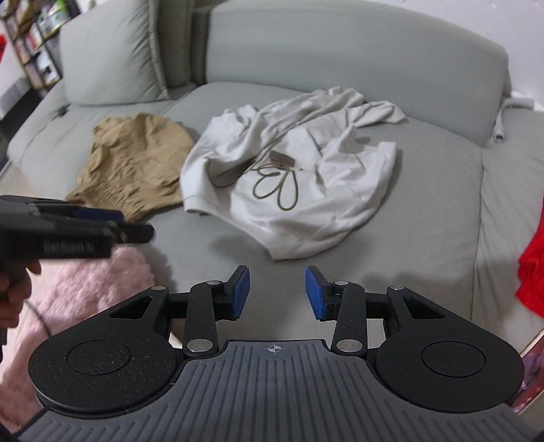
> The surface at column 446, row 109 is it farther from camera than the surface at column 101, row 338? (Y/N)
Y
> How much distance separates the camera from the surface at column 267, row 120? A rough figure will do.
53 cm
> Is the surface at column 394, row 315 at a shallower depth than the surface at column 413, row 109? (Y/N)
Y
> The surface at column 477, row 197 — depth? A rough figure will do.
39 cm
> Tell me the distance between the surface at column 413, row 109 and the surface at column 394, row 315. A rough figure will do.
62 cm
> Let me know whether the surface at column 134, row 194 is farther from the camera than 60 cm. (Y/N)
N
